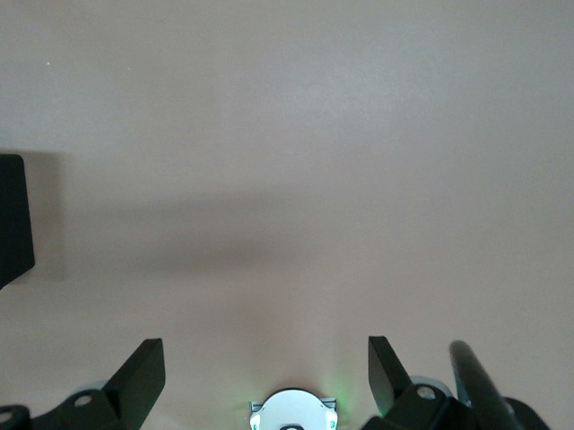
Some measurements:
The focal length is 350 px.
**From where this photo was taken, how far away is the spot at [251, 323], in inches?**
28.2 in

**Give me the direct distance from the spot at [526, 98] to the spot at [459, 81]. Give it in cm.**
12.5 cm

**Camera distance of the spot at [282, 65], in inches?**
23.7 in

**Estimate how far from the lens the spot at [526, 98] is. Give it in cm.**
61.3 cm

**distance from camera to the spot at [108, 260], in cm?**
68.7 cm

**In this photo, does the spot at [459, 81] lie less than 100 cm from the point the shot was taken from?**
yes

